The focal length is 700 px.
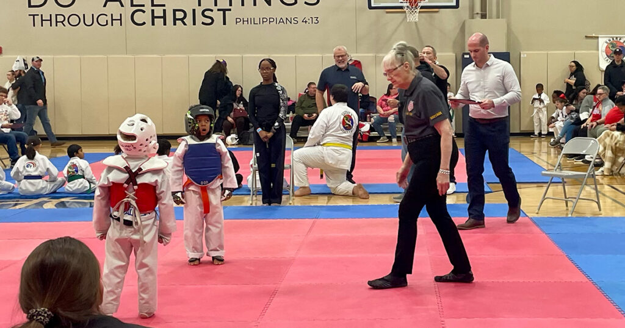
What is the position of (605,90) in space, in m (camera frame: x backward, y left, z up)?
(-12.90, -5.39, 1.35)

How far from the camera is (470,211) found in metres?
7.16

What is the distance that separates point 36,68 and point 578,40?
13.7 metres

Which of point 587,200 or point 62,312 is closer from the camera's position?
point 62,312

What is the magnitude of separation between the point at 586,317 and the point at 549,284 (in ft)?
2.47

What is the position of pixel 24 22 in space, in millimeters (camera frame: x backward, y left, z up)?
(-18844, 7726, 3793)

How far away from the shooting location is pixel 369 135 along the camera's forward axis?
17641mm

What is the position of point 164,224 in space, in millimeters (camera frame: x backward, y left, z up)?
(-4734, 998, -405)

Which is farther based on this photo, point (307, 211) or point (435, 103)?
point (307, 211)

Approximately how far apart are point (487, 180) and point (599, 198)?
6.60 feet

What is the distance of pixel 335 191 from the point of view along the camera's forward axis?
9.76m

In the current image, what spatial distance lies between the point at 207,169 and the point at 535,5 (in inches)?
572

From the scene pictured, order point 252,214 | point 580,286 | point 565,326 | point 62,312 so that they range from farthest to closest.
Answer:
point 252,214 → point 580,286 → point 565,326 → point 62,312

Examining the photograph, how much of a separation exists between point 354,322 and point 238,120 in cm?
1302

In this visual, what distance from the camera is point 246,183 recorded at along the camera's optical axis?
10891 millimetres

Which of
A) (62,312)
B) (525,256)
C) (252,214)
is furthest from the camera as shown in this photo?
(252,214)

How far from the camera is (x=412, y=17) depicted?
58.2 ft

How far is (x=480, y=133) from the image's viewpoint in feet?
23.4

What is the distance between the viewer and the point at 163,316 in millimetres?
4656

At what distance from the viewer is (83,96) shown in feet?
61.9

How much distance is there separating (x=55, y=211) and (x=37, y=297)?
729 centimetres

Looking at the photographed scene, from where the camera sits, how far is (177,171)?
5984mm

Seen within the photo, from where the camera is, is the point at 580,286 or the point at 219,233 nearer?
the point at 580,286
